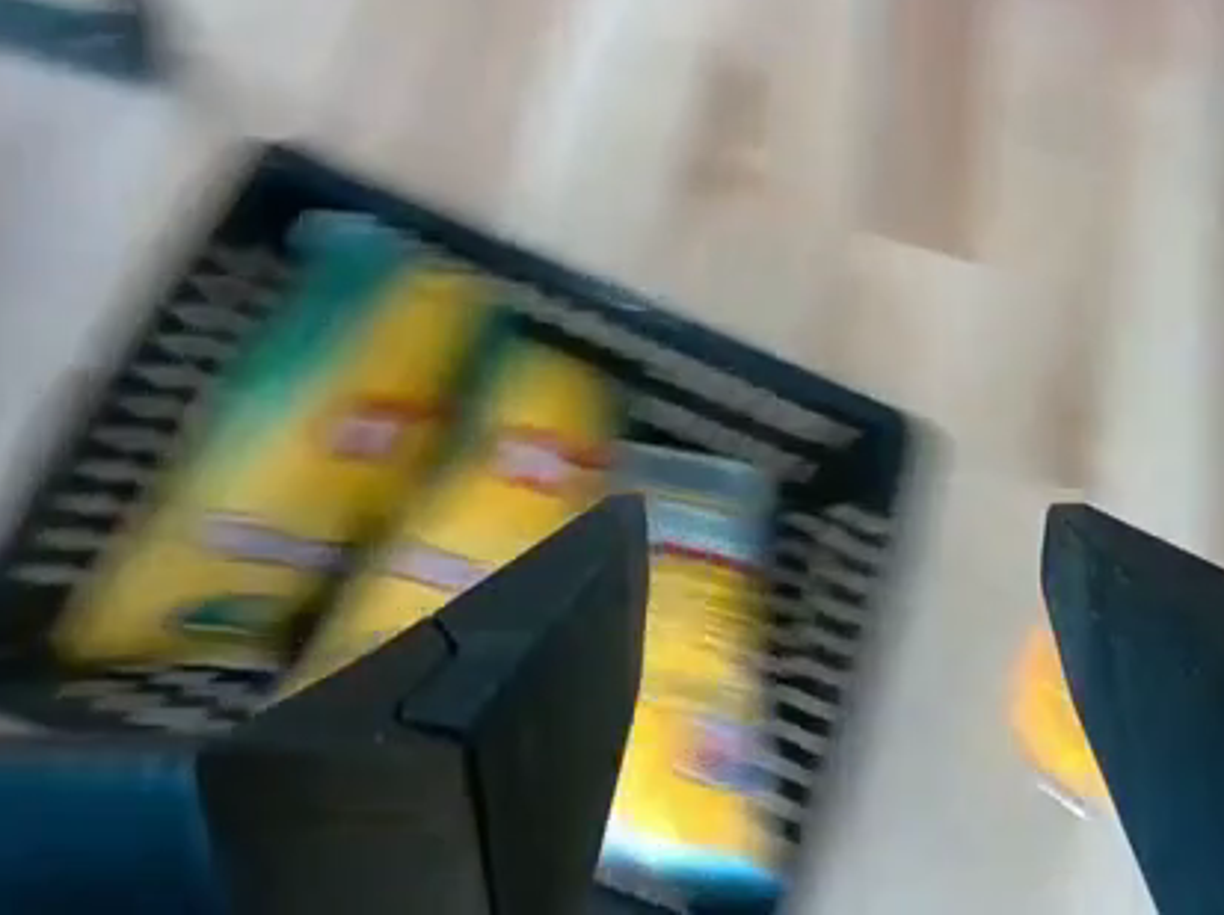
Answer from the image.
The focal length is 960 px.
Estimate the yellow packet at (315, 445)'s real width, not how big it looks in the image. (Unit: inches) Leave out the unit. 1.4
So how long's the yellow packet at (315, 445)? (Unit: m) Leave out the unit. 0.091
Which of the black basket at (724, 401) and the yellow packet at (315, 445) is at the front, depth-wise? yellow packet
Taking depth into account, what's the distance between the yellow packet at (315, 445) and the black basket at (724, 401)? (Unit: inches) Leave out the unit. 3.3
